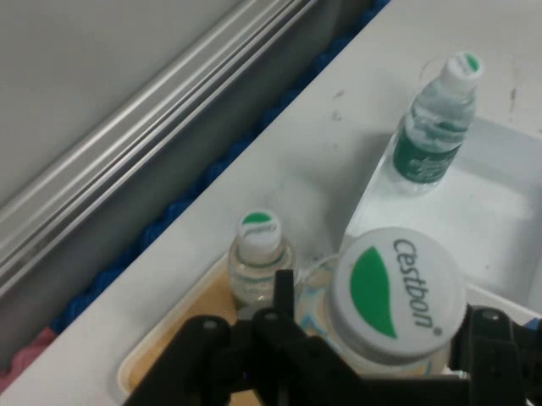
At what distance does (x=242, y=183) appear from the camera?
605 mm

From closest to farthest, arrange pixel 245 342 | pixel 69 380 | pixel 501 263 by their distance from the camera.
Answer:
1. pixel 245 342
2. pixel 69 380
3. pixel 501 263

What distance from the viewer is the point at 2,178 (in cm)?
61.8

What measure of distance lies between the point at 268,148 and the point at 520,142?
0.280 meters

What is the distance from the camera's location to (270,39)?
826mm

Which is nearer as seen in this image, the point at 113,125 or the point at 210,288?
the point at 210,288

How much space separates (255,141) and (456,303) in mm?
511

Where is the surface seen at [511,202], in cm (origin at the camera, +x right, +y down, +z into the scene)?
(27.1, 0.0, 58.4)

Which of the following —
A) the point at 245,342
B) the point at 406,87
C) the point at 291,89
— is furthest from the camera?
the point at 291,89

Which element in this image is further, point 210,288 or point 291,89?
point 291,89

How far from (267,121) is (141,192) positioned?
9.72 inches

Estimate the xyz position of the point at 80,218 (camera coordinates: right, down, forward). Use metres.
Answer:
(-0.247, 0.021, 0.669)

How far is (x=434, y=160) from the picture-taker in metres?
0.518

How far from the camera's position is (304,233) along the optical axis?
1.875ft

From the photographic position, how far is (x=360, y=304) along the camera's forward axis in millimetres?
141

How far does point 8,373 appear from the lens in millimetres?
733

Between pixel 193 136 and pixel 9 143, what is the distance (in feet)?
0.928

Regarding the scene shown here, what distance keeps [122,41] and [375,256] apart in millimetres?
596

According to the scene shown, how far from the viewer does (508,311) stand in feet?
1.476

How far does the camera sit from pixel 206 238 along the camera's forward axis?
0.570m

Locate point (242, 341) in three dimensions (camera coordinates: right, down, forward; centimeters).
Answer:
(-0.8, 3.7, 13.7)

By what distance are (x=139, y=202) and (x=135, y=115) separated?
0.479 ft
